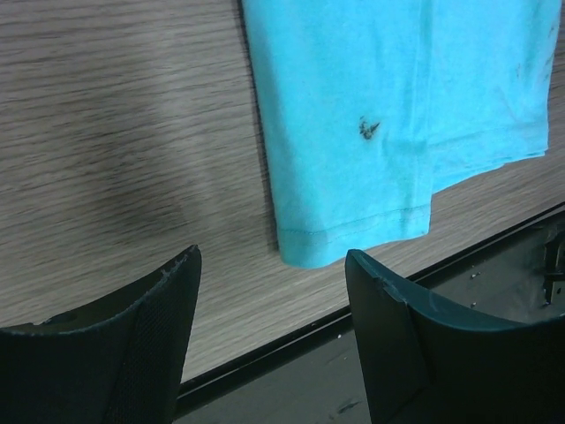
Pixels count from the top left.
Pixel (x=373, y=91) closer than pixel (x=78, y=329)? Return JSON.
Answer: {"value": false}
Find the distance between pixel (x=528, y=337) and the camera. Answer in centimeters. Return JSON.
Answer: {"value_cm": 4.4}
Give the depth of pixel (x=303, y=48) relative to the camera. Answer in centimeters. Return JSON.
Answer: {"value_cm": 15.1}
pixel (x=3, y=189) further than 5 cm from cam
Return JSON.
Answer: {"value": true}
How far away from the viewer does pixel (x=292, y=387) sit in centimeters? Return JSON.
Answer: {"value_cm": 20.8}
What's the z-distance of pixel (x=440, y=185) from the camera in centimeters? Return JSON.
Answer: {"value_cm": 21.3}
